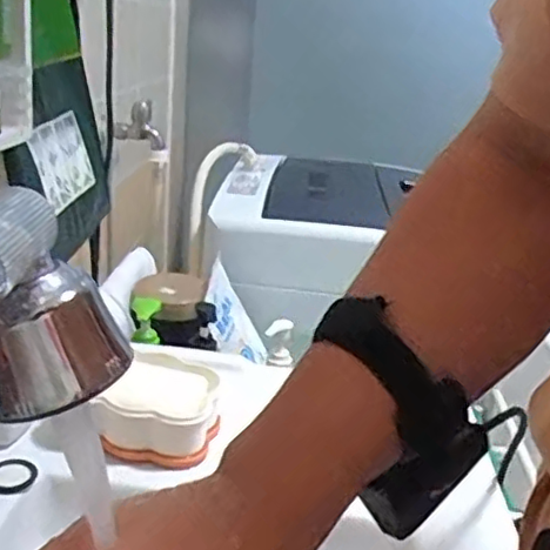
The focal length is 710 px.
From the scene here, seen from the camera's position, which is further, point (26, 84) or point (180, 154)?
point (180, 154)

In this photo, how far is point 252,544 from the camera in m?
0.290

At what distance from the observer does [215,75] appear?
1707mm

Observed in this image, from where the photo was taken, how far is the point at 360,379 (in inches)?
13.07

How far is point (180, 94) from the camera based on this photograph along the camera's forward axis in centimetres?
165.9

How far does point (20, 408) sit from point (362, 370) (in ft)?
0.536

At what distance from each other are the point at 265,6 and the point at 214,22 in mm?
144

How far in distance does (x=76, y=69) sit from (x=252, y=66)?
106.9 centimetres

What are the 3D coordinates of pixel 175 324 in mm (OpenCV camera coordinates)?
(-119, 59, 845)

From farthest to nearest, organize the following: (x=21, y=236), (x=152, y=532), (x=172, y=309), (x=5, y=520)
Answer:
(x=172, y=309) → (x=5, y=520) → (x=152, y=532) → (x=21, y=236)

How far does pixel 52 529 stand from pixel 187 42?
136.8cm

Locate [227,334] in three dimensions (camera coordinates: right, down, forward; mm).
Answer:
(-55, 67, 813)

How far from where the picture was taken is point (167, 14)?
158.1 cm

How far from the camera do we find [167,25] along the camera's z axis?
159.3 centimetres

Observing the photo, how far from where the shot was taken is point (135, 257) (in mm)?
928

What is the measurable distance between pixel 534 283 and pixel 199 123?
1.451 metres

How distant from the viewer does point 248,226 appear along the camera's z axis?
1029 mm

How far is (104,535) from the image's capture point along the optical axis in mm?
267

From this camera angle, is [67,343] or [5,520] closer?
[67,343]

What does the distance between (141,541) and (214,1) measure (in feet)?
5.214

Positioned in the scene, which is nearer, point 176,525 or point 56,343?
point 56,343

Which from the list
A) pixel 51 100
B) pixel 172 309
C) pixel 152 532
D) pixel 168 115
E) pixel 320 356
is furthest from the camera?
pixel 168 115

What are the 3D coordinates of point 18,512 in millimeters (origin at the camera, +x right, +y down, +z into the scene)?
(-179, 166, 493)
